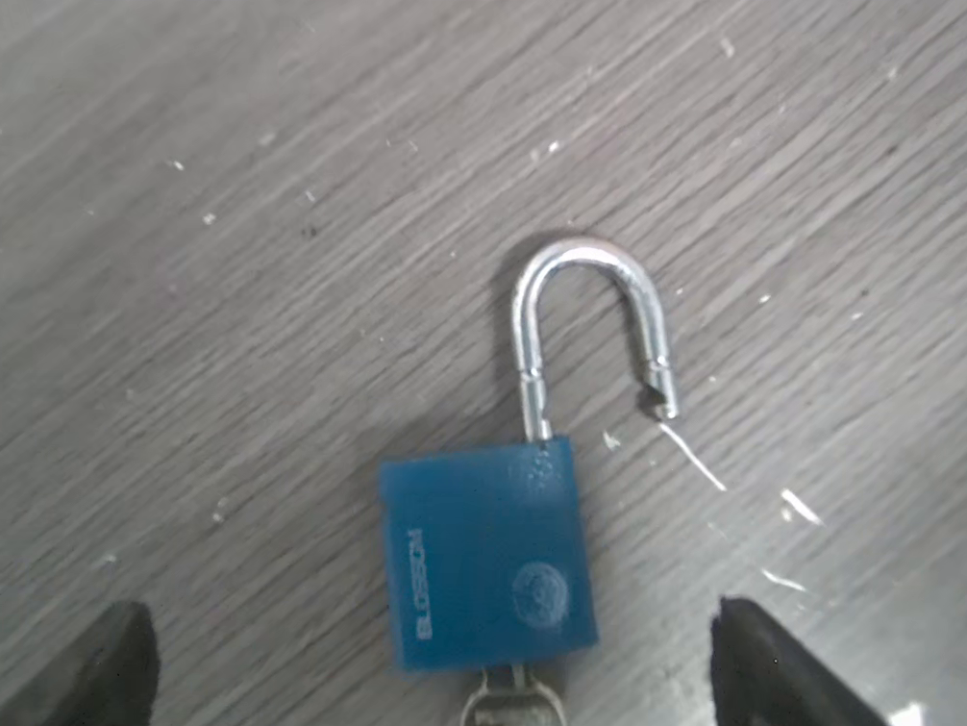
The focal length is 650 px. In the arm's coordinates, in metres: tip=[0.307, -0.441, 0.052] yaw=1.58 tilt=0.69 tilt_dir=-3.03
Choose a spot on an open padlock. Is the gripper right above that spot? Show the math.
Open padlock: pixel (481, 558)
Going straight down, the gripper lands at: (430, 606)
Error right in the picture ≈ 0.009 m
Error up in the picture ≈ 0.008 m
Picture right, in the arm's axes = (cos(yaw), sin(yaw)) = (cos(1.58), sin(1.58)) = (-0.009, 1.000)
Picture up, in the arm's axes = (-sin(yaw), cos(yaw)) = (-1.000, -0.009)
Move = error right × picture right + error up × picture up = 0.009 × (-0.009, 1.000) + 0.008 × (-1.000, -0.009) = (-0.008, 0.009) m
Target = tip + move = (0.307, -0.441) + (-0.008, 0.009) = (0.299, -0.432) m
Distance to move = √((-0.008)² + 0.009²) = 0.012 m
Lined up (within 0.02 m)? 0.012 < 0.02, so yes
